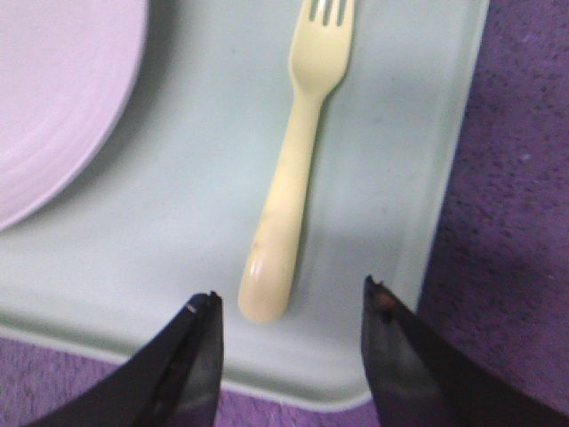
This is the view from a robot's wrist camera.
Along the gripper's axis, how far is the pale yellow fork at 318,55 ahead of the jaws? [centimetres] Roughly is fine. Don't use digits. Answer: Eleven centimetres.
Looking at the image, is the pale yellow fork at 318,55 situated on the gripper's left or right? Answer: Right.
How far past the fingertips, in the pointing direction, is the tray at 151,229? [centimetres] Roughly is fine. Don't use digits. Answer: Nine centimetres.
In the camera on the hand, the pale yellow fork at 318,55 is how much up or down from the gripper center line? [centimetres] Roughly is fine. Don't use digits. Answer: Six centimetres up.
